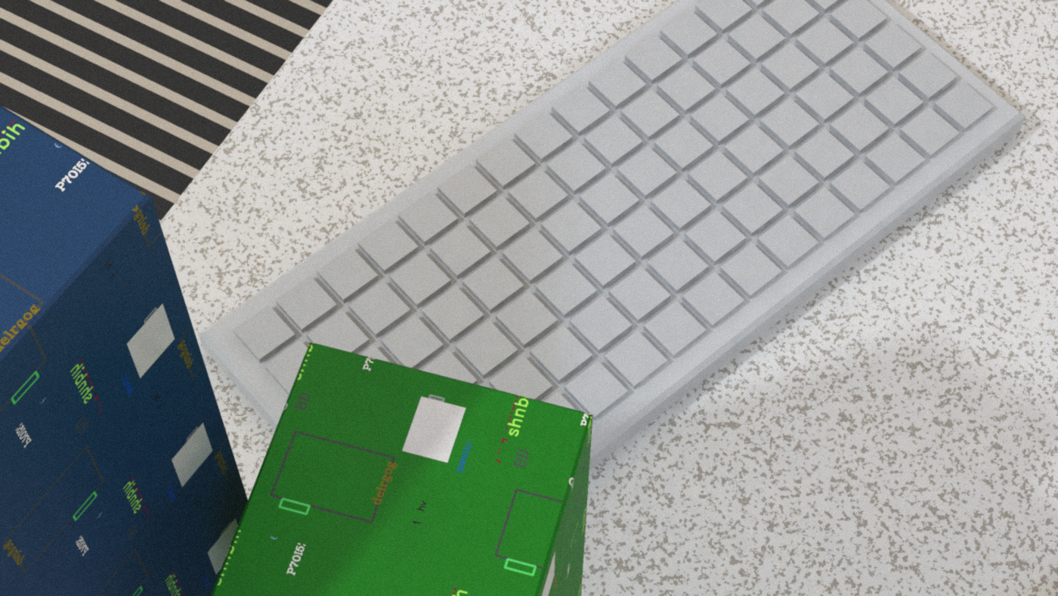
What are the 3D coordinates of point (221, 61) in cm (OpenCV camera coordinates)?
(-29.3, -22.6, 181.0)

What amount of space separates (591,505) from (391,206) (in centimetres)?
13.8

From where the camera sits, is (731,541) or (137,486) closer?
(137,486)

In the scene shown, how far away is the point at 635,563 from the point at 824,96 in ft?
0.666

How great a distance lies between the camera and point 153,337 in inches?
16.35

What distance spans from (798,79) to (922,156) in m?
0.057

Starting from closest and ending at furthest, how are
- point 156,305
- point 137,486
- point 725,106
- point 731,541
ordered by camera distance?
point 156,305 < point 137,486 < point 731,541 < point 725,106

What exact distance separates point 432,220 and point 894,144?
0.587 ft

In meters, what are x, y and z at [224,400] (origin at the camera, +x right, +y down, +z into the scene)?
(-0.111, 0.037, 0.689)

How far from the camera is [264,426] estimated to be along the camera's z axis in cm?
68.3

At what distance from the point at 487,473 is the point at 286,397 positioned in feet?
0.777

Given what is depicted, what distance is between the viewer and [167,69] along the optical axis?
1.805m

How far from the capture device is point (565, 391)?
675 mm

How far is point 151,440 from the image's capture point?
1.448 ft

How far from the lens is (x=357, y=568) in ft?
1.435

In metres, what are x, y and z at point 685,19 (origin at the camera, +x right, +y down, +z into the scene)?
(0.062, -0.111, 0.754)

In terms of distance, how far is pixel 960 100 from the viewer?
0.734m

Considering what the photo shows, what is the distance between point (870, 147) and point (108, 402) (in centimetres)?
39.4

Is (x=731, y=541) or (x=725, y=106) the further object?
(x=725, y=106)

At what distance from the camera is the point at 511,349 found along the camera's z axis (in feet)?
2.231

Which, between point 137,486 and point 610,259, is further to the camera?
point 610,259

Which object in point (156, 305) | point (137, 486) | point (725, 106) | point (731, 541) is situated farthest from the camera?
point (725, 106)

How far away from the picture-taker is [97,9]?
6.040 feet
